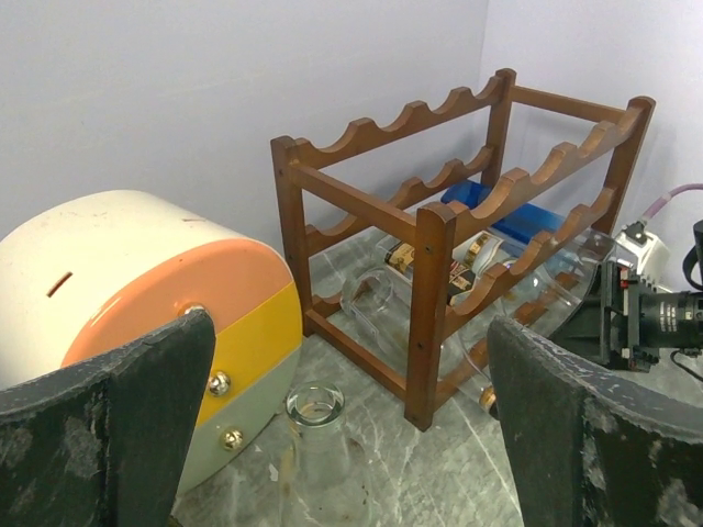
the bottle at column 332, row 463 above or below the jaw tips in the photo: below
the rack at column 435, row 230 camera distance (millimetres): 372
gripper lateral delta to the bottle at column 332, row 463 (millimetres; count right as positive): -13
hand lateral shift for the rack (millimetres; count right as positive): 57
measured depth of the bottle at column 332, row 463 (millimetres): 249
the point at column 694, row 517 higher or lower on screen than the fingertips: lower
